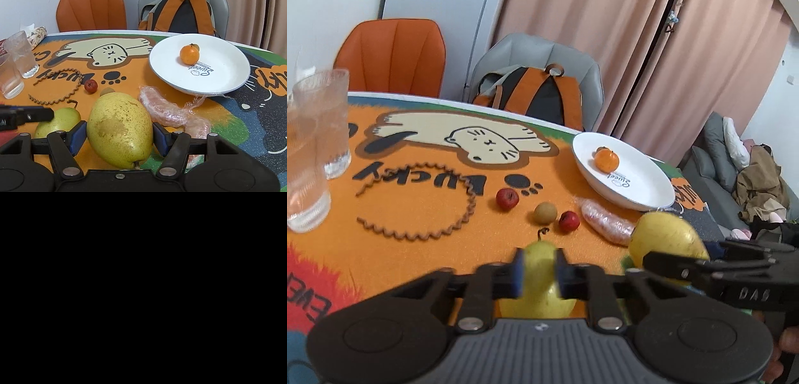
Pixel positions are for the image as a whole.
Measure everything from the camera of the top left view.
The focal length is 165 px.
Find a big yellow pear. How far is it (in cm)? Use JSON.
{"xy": [119, 128], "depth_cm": 11.1}
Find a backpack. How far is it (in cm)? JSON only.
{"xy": [180, 13], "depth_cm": 63.7}
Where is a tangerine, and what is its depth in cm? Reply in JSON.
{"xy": [189, 54], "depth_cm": 31.0}
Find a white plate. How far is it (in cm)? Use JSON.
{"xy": [223, 70], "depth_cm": 29.1}
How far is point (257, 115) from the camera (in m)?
0.20
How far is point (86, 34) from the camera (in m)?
0.59
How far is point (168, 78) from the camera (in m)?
0.29
